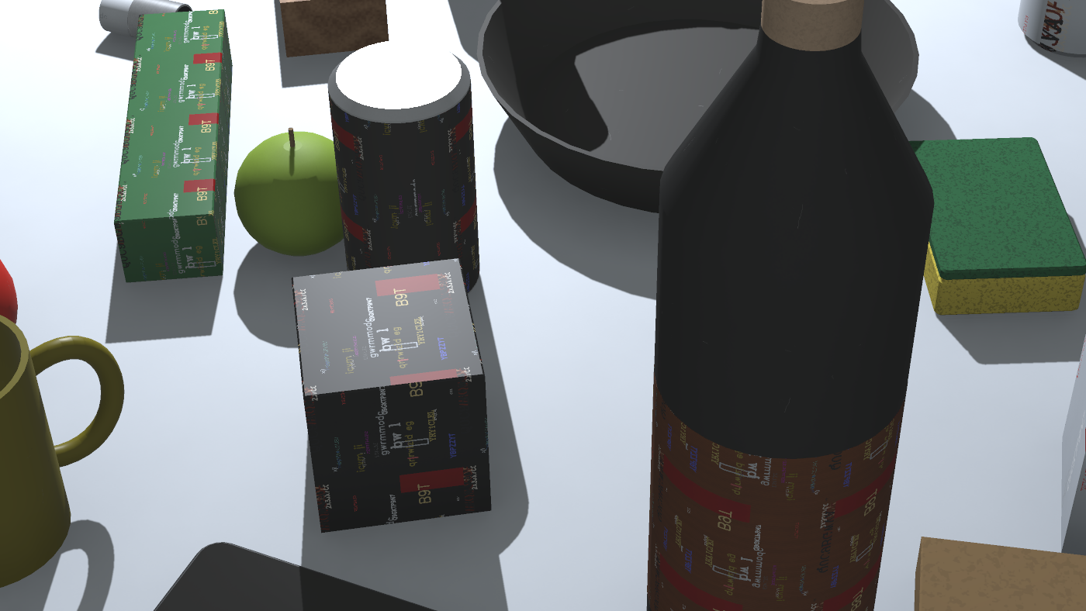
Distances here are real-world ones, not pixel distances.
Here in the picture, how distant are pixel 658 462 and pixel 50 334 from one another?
0.377m

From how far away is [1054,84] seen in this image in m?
1.065

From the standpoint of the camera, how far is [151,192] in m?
0.933

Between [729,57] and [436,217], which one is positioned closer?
[436,217]

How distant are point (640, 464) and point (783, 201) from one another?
0.292 m

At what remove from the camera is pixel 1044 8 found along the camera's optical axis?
107.2 centimetres

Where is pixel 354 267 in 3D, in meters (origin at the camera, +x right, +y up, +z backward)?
(-0.092, 0.018, -0.911)

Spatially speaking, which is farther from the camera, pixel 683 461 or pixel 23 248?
pixel 23 248

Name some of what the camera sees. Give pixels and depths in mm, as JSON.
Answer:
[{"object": "box", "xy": [392, 395], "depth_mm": 762}, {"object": "can", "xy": [405, 157], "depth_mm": 851}]

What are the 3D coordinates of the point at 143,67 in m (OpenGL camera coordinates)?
(-0.218, 0.130, -1.021)

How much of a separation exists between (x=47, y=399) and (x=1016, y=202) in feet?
1.579

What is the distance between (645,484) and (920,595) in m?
0.138

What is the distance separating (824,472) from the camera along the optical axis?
0.625 m

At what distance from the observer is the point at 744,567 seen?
65.6 cm

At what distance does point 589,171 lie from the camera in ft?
3.155

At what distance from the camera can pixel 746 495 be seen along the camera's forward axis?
2.077ft

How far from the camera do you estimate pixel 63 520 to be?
802 mm

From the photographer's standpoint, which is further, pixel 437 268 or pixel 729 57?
pixel 729 57
